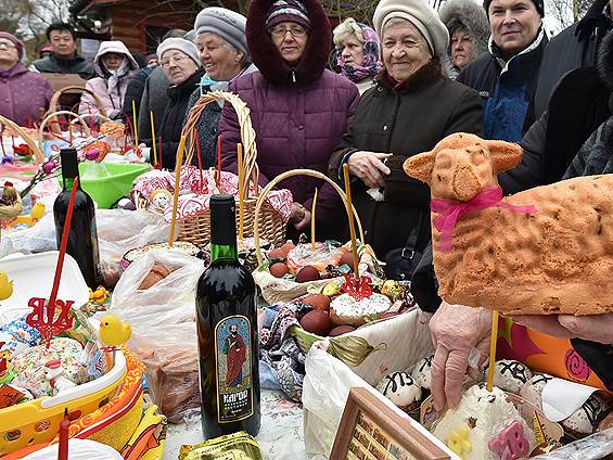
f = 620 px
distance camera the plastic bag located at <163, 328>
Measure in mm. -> Looks like 926 mm.
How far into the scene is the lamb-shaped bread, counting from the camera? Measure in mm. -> The depth is 574 mm.
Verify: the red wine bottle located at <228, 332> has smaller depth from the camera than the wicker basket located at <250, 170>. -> yep
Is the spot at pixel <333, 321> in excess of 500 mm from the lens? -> yep
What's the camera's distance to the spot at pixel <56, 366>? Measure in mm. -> It's about 696 mm away.
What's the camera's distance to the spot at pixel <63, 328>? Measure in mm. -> The depth is 755 mm.
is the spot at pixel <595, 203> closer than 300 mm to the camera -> nope
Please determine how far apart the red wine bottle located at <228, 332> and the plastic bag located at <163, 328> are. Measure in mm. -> That's roughly 220 mm.
